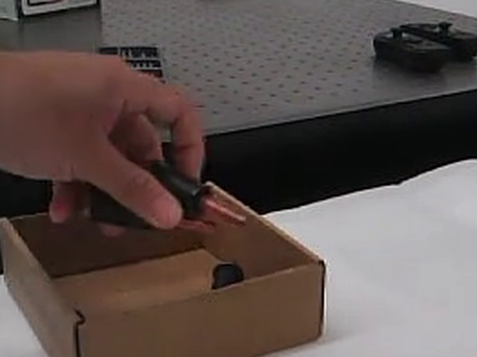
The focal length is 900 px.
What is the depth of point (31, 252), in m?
0.582
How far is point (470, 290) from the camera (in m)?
0.585
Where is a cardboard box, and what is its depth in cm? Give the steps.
Location: (130, 292)
Edge pixels: (22, 311), (322, 295)
Apparent size = sqrt((322 - 22)^2 + (311 - 295)^2) = 300 px
Physical size ≈ 17.9 cm
Depth = focal length * physical size / apparent size = 900 * 17.9 / 300 = 53.7 cm
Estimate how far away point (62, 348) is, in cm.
47.7
